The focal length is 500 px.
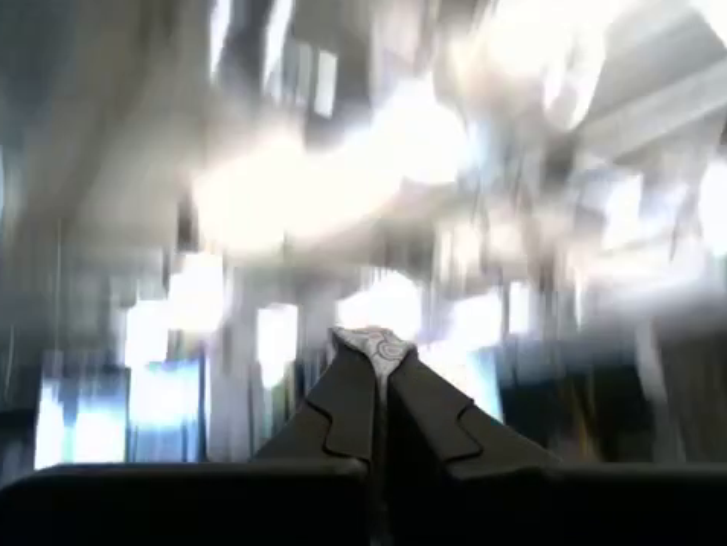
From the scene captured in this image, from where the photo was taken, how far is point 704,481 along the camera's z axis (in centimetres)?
3.7

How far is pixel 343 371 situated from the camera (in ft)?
0.29

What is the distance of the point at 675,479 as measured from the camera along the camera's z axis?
0.121ft

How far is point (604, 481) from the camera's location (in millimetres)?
36

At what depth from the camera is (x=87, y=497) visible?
0.03m

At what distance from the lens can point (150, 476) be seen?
0.114 ft

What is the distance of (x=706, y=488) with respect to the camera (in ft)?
0.12

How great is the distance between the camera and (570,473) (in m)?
0.04
